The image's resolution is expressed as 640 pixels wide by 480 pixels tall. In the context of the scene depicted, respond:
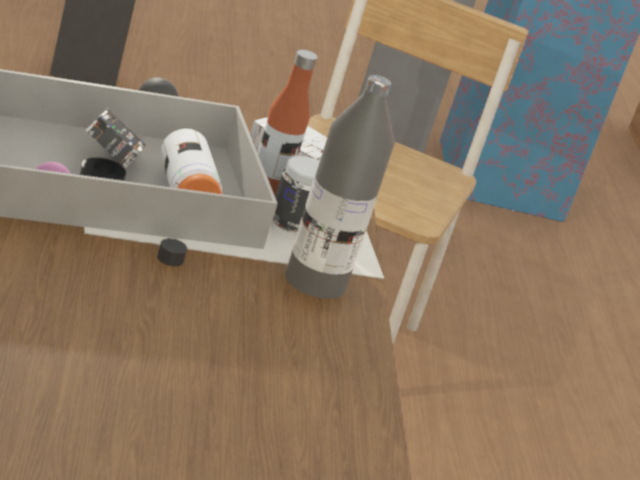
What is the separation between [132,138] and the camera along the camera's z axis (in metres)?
2.302

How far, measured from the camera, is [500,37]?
145.64 inches

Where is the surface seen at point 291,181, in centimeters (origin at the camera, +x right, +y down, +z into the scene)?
(-4.1, -8.3, 225.2)

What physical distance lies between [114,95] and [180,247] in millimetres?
361

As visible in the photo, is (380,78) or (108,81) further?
(108,81)

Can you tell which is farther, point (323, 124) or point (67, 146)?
point (323, 124)

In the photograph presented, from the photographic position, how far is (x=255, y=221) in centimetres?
219.4

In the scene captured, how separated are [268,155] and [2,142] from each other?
0.385 meters

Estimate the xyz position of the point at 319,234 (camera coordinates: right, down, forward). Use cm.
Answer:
(-0.1, -0.7, 210.5)

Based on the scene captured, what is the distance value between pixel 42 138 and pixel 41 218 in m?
0.240

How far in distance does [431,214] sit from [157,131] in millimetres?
1292

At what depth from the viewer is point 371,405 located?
195.6cm

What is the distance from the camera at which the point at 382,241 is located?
4443 mm

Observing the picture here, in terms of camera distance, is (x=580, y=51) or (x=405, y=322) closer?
(x=405, y=322)

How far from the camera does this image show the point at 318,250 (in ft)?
6.935

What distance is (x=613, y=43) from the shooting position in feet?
15.091

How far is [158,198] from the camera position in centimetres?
214.0
